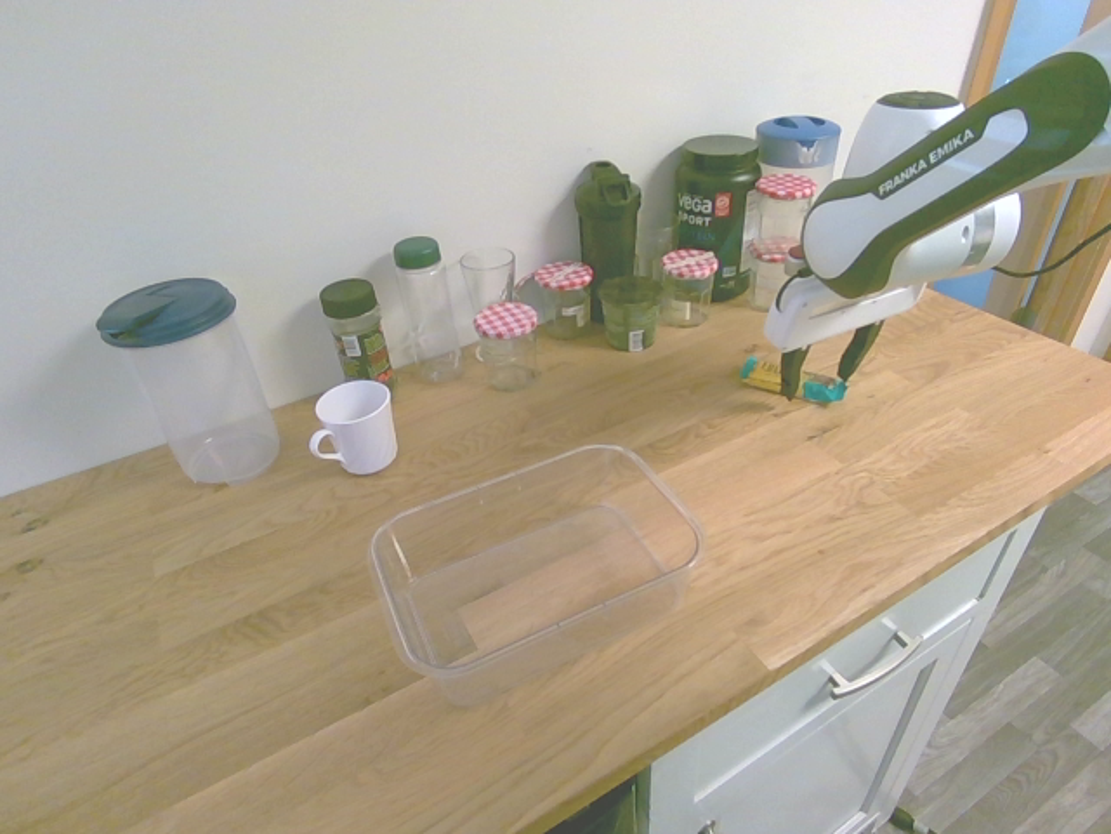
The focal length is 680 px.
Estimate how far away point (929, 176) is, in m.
0.471
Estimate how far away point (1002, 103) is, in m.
0.418
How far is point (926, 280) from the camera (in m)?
0.577
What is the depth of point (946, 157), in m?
0.456
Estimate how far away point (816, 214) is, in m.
0.572
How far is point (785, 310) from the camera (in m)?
0.709
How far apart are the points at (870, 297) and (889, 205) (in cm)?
25.9
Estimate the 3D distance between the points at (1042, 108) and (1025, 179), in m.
0.043
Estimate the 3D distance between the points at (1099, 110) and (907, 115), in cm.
22.1
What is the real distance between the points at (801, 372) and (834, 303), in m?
0.099
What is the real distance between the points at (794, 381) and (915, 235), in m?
0.315
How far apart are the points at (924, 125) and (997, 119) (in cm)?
17.2
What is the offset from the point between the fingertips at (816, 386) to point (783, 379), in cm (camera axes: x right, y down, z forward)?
-5.0, -0.7, -2.6
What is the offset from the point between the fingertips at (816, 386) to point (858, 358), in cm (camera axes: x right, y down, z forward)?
4.2, -3.3, -2.3
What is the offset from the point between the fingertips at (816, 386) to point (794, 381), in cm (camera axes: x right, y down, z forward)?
-4.5, -0.4, -4.8
